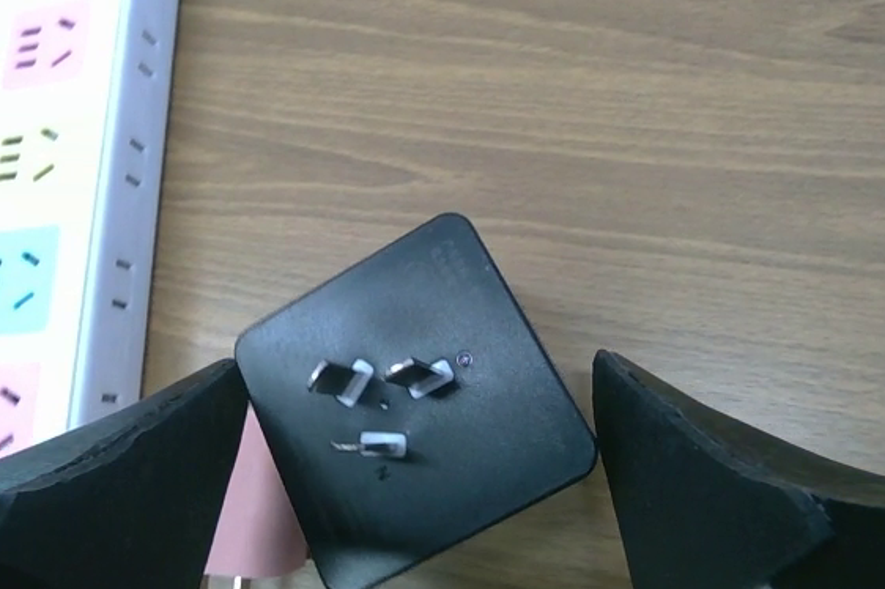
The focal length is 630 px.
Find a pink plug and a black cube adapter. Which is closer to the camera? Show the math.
Pink plug: at (259, 542), depth ≈ 15.6 cm
Black cube adapter: at (421, 419), depth ≈ 11.8 cm
Comparison: 11.8 < 15.6
Closer: black cube adapter
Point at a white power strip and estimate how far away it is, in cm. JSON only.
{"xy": [52, 57], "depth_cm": 20.7}
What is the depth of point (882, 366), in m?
0.159
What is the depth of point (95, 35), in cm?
20.6
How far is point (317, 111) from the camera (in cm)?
21.5
